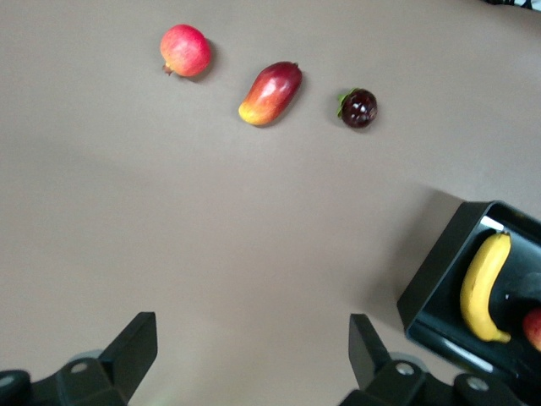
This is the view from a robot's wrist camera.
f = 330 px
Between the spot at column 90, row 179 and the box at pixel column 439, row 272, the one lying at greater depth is the spot at column 90, row 179.
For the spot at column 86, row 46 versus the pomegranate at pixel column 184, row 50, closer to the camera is the pomegranate at pixel column 184, row 50.
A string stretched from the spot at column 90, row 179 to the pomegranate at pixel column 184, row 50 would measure 32 centimeters.
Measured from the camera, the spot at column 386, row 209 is 57 centimeters away.
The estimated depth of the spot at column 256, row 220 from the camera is 61 centimeters.
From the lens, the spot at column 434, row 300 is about 58 centimeters away.
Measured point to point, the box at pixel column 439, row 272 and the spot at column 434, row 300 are 12 centimeters apart.
